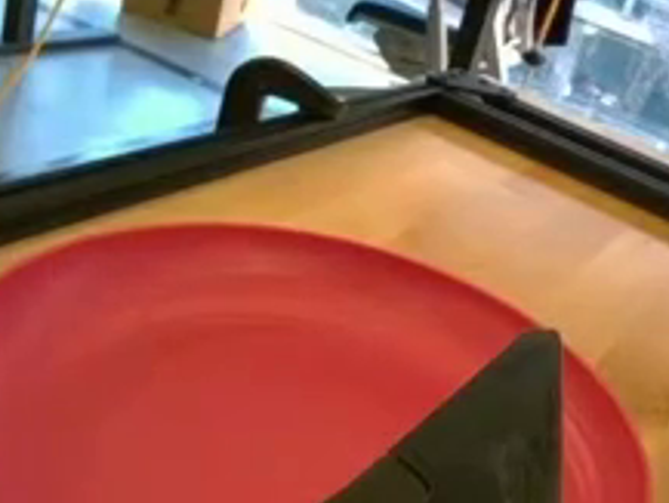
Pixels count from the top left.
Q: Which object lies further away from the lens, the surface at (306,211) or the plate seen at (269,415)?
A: the surface at (306,211)
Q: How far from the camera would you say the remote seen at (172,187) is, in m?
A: no remote in view
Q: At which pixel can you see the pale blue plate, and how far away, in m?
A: can't see any pale blue plate
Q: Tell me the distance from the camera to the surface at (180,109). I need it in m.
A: 3.21 meters
